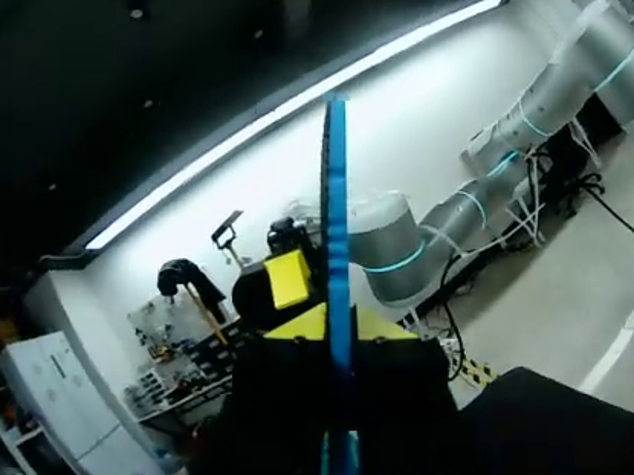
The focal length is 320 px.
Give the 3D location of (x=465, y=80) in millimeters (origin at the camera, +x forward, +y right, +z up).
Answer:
(3128, 1727, 1794)

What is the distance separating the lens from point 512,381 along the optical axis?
58.9 cm

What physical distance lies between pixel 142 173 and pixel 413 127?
2.884m

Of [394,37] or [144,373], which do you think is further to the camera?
[144,373]

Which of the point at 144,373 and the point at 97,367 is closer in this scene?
the point at 97,367

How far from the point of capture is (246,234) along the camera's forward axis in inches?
121.31

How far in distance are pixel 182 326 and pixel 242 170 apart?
1.723m

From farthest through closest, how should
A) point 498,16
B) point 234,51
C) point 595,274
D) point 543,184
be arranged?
1. point 498,16
2. point 234,51
3. point 543,184
4. point 595,274

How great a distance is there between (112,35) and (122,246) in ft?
7.235

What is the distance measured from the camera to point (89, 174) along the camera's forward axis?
2.885 m

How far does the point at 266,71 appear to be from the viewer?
9.662 feet

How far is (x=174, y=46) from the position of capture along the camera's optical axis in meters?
2.338

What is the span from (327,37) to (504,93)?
224.3 cm

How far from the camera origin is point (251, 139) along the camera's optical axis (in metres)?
3.101

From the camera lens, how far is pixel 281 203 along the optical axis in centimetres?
310.0

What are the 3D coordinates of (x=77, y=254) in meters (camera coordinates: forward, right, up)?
(2.854, -2.669, -0.297)

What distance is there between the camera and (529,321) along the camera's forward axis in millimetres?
1792

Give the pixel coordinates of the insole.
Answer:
(335, 229)
